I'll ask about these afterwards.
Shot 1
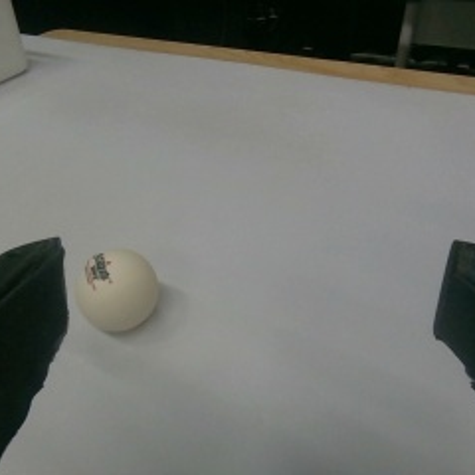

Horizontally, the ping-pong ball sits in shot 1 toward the left.
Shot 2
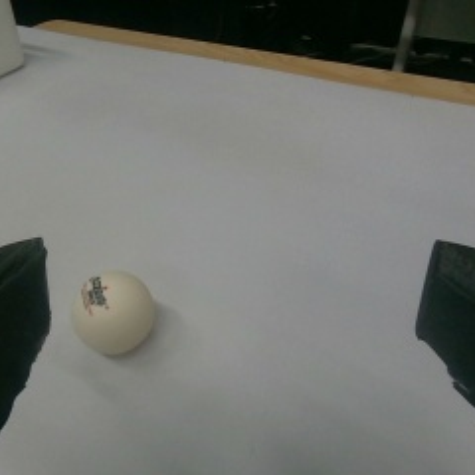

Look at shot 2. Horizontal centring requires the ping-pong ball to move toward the right.
